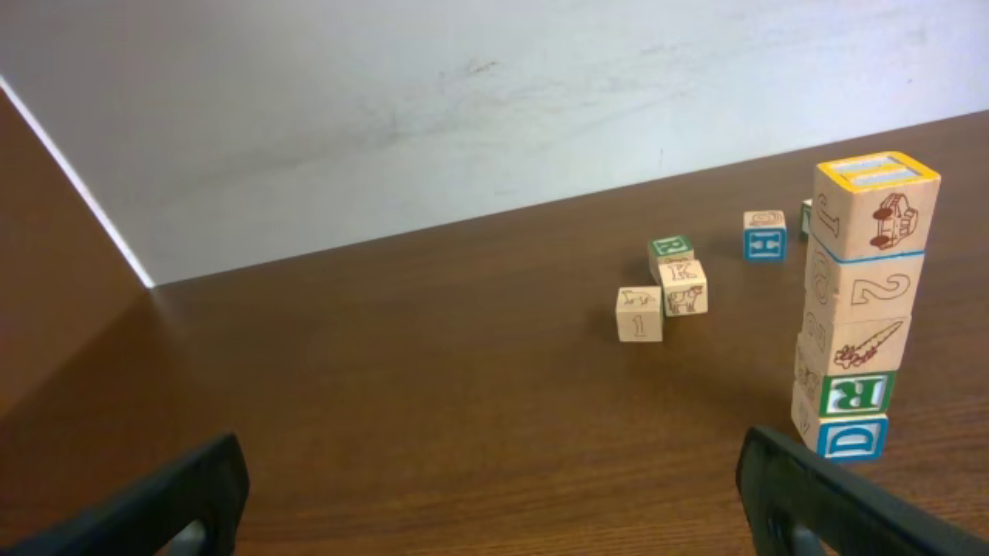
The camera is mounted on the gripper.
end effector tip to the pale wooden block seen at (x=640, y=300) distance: 28.2 centimetres.
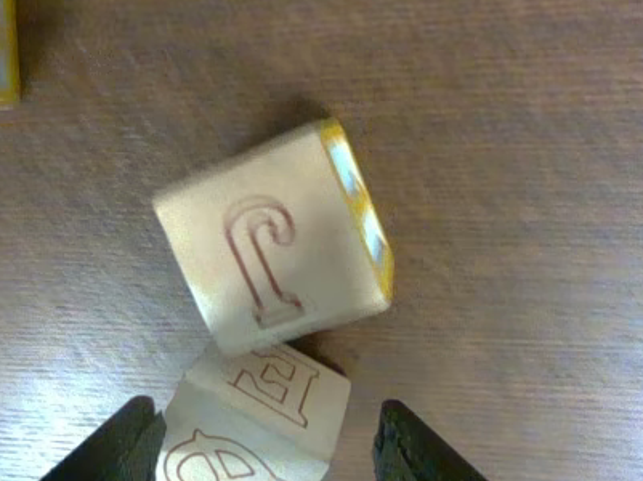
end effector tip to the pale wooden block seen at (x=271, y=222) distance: 3.9 centimetres.
